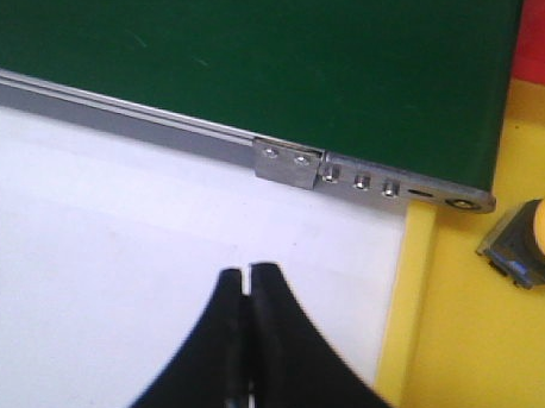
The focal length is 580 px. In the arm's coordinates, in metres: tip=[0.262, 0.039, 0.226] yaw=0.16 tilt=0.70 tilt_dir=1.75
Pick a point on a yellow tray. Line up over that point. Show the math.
Yellow tray: pixel (495, 365)
Spot straight below the gripper: (266, 342)
Offset right in the image ≈ 0.119 m
Offset up in the image ≈ -0.012 m
Image right, in the arm's axes = (cos(yaw), sin(yaw)) = (cos(0.16), sin(0.16)) = (0.987, 0.159)
Image up, in the arm's axes = (-sin(yaw), cos(yaw)) = (-0.159, 0.987)
Move = offset right × image right + offset up × image up = 0.119 × (0.987, 0.159) + (-0.012) × (-0.159, 0.987) = (0.119, 0.007) m
New position = tip + move = (0.262, 0.039) + (0.119, 0.007) = (0.381, 0.046) m
Length of the move = √(0.119² + 0.007²) = 0.119 m
Lined up before the move (within 0.02 m)? 0.119 ≥ 0.02, so no
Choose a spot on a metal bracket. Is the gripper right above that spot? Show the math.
Metal bracket: pixel (287, 163)
Spot straight below the gripper: (266, 342)
Offset right in the image ≈ 0.014 m
Offset up in the image ≈ 0.084 m
Image right, in the arm's axes = (cos(yaw), sin(yaw)) = (cos(0.16), sin(0.16)) = (0.987, 0.159)
Image up, in the arm's axes = (-sin(yaw), cos(yaw)) = (-0.159, 0.987)
Move = offset right × image right + offset up × image up = 0.014 × (0.987, 0.159) + 0.084 × (-0.159, 0.987) = (0.000, 0.085) m
New position = tip + move = (0.262, 0.039) + (0.000, 0.085) = (0.262, 0.124) m
Length of the move = √(0.000² + 0.085²) = 0.085 m
Lined up (within 0.02 m)? 0.085 ≥ 0.02, so no
